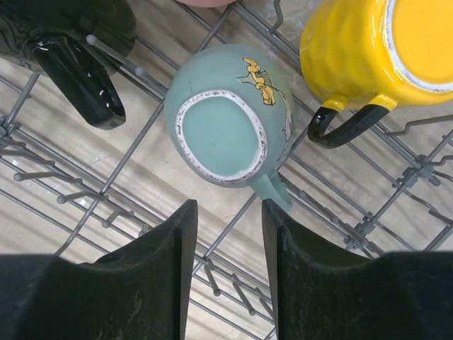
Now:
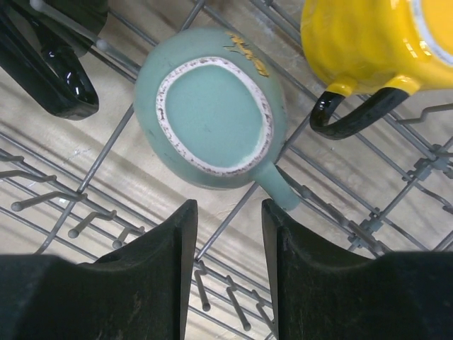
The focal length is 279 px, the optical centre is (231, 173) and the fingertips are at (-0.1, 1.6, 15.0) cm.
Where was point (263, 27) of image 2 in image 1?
[267, 50]
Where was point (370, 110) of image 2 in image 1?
[358, 123]
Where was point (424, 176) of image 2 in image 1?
[411, 183]
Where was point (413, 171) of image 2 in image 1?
[401, 179]
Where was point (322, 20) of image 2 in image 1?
[317, 47]
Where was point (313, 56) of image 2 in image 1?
[310, 76]
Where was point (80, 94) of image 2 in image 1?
[110, 108]
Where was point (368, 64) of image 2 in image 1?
[355, 85]
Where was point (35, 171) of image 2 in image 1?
[65, 174]
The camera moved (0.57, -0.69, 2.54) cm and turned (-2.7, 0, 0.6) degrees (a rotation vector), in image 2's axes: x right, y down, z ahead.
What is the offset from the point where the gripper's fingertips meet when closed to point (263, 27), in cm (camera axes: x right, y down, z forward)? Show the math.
Match in image 1: (267, 50)
Lens distortion: small
With the camera's turn undone = (267, 50) rotated by (2.7, 0, -0.6) degrees = (266, 34)
Parallax in y = 34 − 27 = 7 px, too small to triangulate
Estimated depth ≈ 21.8 cm
Right of the camera ≈ 2.6 cm
Down from the camera ≈ -11.6 cm
Offset = (right, down, depth) − fingertips = (2.6, -11.6, 21.8) − (-0.1, 1.6, 15.0) = (2.7, -13.2, 6.8) cm
Between the fingers? no
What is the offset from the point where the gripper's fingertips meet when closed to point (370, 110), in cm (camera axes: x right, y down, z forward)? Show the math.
Match in image 1: (358, 123)
Lens distortion: small, but the shift is too small to rely on once the turn is undone
Estimated depth ≈ 13.6 cm
Right of the camera = (x − centre x) × depth ÷ focal length = (370 − 231) × 13.6 ÷ 279 = 6.8 cm
Down from the camera = (y − centre y) × depth ÷ focal length = (110 − 173) × 13.6 ÷ 279 = -3.1 cm
Offset = (right, down, depth) − fingertips = (6.8, -3.1, 13.6) − (-0.1, 1.6, 15.0) = (6.9, -4.7, -1.4) cm
Between the fingers? no
